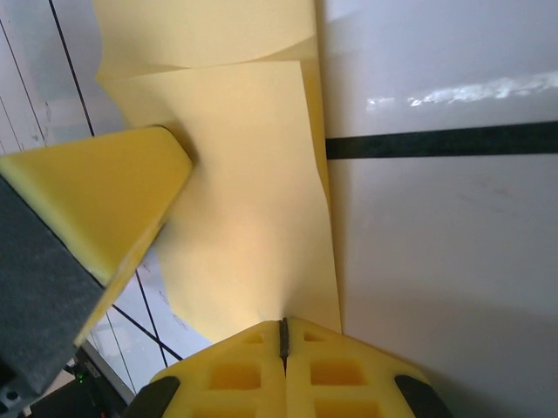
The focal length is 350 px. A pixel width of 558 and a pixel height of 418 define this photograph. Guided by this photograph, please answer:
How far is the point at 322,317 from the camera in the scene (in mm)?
83

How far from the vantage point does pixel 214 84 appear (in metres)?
0.081

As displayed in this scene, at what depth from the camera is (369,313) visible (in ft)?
0.238

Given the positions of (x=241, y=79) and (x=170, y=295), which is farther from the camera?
(x=170, y=295)

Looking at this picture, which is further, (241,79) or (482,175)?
(241,79)

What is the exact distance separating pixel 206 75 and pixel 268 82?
0.021 meters

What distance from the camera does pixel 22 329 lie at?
7.7cm

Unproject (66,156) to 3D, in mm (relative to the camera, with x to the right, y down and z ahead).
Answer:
(-47, -13, 76)

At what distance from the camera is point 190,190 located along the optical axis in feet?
0.346

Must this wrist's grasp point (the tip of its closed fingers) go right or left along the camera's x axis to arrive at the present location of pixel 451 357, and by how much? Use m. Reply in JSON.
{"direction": "right", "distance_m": 0.029}

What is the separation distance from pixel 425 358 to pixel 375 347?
0.011 m

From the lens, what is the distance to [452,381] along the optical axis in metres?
0.063

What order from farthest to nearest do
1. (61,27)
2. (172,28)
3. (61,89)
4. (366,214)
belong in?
1. (61,89)
2. (61,27)
3. (172,28)
4. (366,214)

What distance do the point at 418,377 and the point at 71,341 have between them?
7.7 cm

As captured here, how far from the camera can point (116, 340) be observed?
271mm

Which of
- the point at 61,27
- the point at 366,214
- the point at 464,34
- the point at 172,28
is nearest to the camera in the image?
the point at 464,34

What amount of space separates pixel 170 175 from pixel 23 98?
20.5cm

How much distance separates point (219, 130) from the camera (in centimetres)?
8.5

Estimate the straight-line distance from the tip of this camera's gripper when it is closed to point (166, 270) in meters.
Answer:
0.072

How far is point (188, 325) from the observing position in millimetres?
148

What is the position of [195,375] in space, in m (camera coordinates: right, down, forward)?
(-0.016, 0.031, 0.064)

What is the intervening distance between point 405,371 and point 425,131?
0.045 meters

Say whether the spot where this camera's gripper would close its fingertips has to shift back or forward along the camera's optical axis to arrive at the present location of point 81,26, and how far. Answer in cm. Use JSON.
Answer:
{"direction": "forward", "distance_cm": 3.3}

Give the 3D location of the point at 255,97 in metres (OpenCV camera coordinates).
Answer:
(-0.005, -0.025, 0.073)

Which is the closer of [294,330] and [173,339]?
[294,330]

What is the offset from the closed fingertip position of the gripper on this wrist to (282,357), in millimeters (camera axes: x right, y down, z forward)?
(-1, -5, -23)

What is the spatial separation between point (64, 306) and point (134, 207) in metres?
0.027
